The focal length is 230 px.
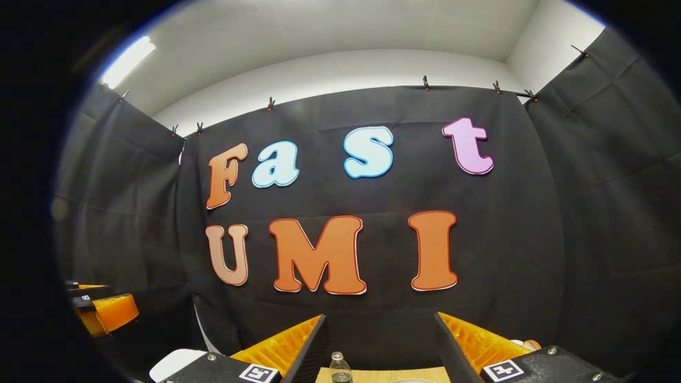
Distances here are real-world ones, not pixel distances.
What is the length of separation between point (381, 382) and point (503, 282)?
587 mm

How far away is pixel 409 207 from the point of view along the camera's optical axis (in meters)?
0.716

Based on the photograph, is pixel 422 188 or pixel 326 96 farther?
pixel 326 96

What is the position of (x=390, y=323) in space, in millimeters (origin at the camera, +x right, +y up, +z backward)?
(152, -501, -605)

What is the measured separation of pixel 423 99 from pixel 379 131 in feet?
0.954

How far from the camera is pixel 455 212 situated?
2.220 feet

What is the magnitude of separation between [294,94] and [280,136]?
17.72 inches

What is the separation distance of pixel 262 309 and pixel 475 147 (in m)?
1.124

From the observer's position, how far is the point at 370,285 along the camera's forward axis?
66.3 cm

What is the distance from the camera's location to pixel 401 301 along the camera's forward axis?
0.621m

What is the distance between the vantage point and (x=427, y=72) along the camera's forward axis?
1112 millimetres

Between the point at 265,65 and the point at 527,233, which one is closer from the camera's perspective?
the point at 527,233

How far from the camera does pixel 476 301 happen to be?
1.812 ft

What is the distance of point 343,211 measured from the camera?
0.759 metres

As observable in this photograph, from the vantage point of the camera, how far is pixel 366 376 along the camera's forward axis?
0.506 m

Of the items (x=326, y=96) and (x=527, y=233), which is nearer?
(x=527, y=233)

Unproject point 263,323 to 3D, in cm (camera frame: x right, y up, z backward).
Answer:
(-34.5, -58.6, -71.9)

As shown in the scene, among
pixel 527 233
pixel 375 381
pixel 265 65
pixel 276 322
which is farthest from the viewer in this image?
pixel 265 65

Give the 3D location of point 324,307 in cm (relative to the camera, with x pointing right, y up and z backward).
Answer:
(-7.1, -45.2, -67.7)

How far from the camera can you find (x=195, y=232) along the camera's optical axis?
2.905 ft

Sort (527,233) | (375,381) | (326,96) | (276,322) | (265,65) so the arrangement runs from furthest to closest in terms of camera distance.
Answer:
(265,65) > (326,96) > (276,322) > (527,233) > (375,381)

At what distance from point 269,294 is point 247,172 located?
577 mm

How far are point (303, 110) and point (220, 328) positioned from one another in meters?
1.217
